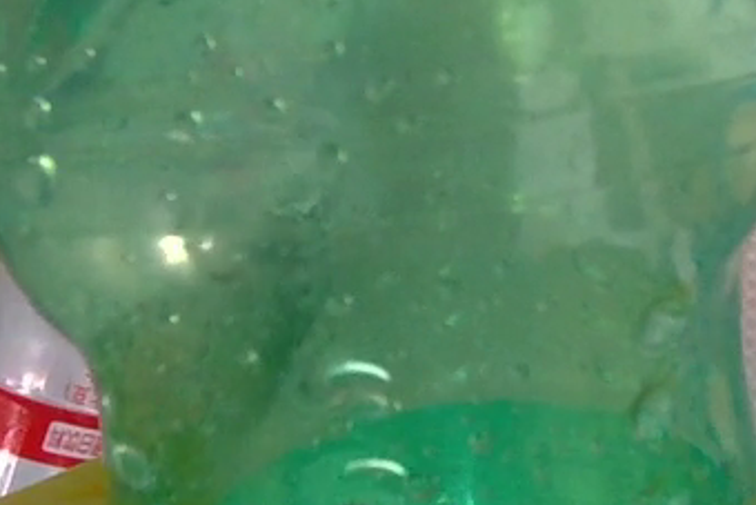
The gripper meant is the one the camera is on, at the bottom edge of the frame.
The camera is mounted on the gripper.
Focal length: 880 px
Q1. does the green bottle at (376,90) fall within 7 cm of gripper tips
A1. yes

